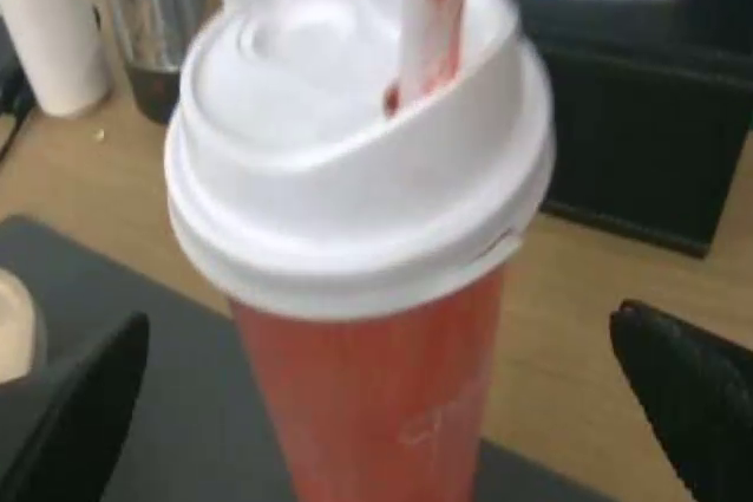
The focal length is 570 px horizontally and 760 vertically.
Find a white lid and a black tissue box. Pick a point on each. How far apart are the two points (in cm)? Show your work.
White lid: at (320, 208), depth: about 10.7 cm
Black tissue box: at (655, 78), depth: about 29.8 cm
Gap across the image: about 18.5 cm
Depth gap = 29.8 - 10.7 = 19.1 cm
Straight-line distance = sqrt(gap across the image^2 + depth gap^2) = sqrt(18.5^2 + 19.1^2) = 26.6 cm
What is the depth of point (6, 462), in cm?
7.9
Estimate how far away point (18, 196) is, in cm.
46.2
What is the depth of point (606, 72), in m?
0.31
